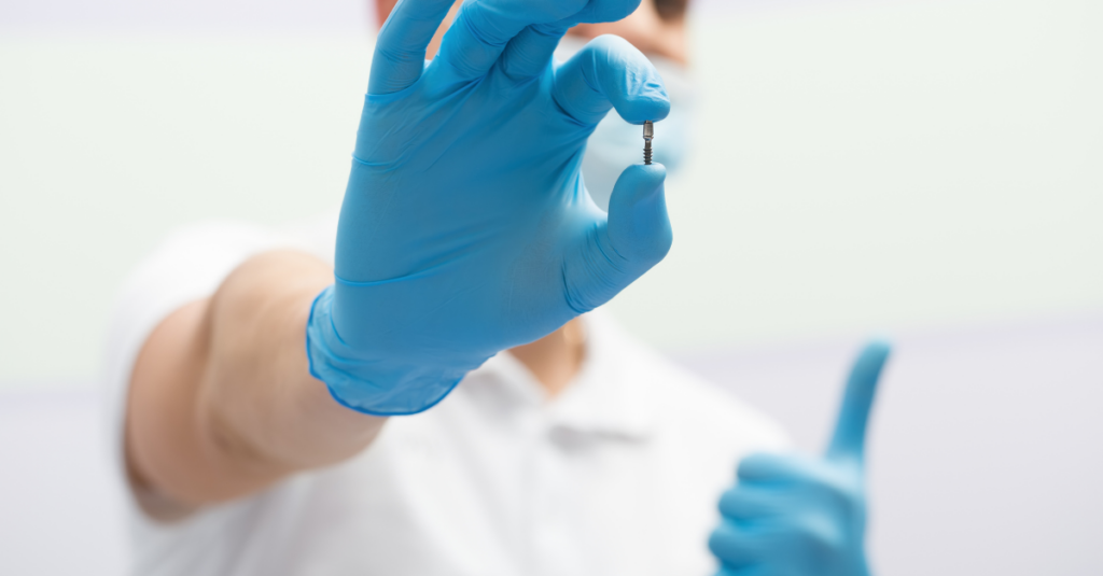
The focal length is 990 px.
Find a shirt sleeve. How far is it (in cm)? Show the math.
Position in the image: (165, 296)
Opposite edges: (109, 441), (224, 221)
Size in pixels = sqrt((224 - 109)^2 + (441 - 221)^2) = 248 px
True size: about 17.4 cm
Depth = focal length * true size / size in pixels = 990 * 17.4 / 248 = 69.5 cm
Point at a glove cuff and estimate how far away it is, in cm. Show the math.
Position in the image: (370, 371)
Opposite edges: (307, 338), (434, 404)
Size in pixels = sqrt((434 - 307)^2 + (404 - 338)^2) = 143 px
True size: about 7.3 cm
Depth = focal length * true size / size in pixels = 990 * 7.3 / 143 = 50.5 cm
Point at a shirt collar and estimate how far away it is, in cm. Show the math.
Position in the image: (591, 391)
Opposite edges: (470, 378), (653, 391)
Size in pixels = sqrt((653 - 470)^2 + (391 - 378)^2) = 183 px
True size: about 16.3 cm
Depth = focal length * true size / size in pixels = 990 * 16.3 / 183 = 88.2 cm
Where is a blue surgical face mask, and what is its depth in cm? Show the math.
Position in the image: (630, 136)
Opposite edges: (590, 195), (683, 68)
Size in pixels = sqrt((683 - 590)^2 + (195 - 68)^2) = 157 px
True size: about 11.9 cm
Depth = focal length * true size / size in pixels = 990 * 11.9 / 157 = 75.0 cm
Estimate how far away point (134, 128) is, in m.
1.067
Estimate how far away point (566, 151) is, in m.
0.466
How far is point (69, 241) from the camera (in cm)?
105.9
